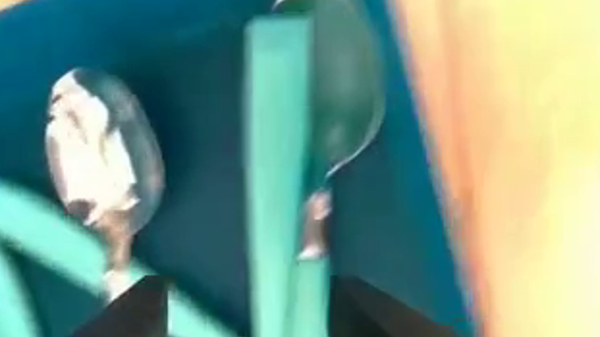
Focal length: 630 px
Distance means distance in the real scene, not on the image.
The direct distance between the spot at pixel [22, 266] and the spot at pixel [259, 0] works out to 13.5 centimetres.
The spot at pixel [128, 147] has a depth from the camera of 18.8 centimetres.
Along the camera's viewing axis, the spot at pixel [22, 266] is 23.2 centimetres out.
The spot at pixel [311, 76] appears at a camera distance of 19.1 centimetres.
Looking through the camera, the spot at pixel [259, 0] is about 20.4 centimetres away.
